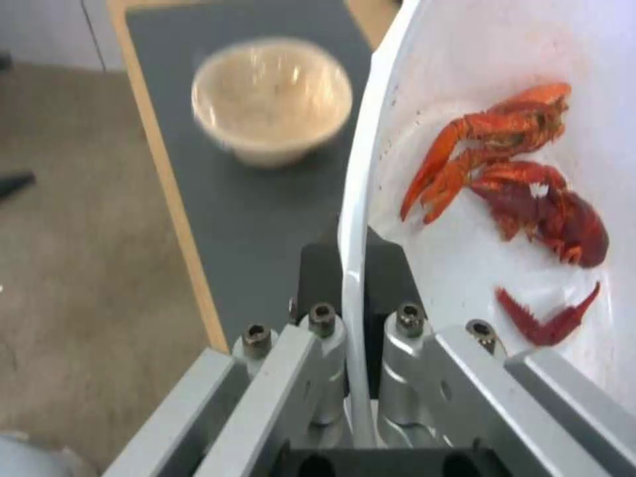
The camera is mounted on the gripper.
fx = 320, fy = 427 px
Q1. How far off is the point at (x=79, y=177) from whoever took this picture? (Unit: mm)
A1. 1156 mm

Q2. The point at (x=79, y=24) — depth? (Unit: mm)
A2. 1296 mm

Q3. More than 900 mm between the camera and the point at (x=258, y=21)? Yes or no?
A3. no

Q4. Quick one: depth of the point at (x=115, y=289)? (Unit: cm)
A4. 105.2 cm

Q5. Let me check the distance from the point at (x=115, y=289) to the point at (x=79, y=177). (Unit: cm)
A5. 36.6 cm

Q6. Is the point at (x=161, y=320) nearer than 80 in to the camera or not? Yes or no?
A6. yes

